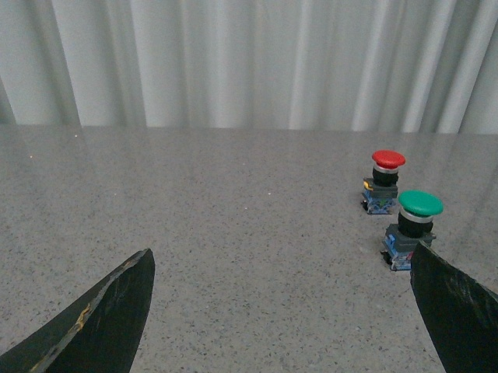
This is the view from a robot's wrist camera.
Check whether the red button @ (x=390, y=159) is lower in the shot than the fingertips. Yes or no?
No
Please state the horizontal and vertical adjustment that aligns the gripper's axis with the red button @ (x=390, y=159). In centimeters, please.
Right 15.8 centimetres / down 8.4 centimetres
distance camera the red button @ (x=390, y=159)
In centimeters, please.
Approximately 36.7 centimetres
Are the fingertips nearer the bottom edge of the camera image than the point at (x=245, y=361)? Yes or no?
No
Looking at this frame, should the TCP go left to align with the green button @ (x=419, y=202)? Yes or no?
No
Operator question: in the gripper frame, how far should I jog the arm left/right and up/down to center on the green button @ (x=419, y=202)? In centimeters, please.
Right 14.7 centimetres / down 8.4 centimetres
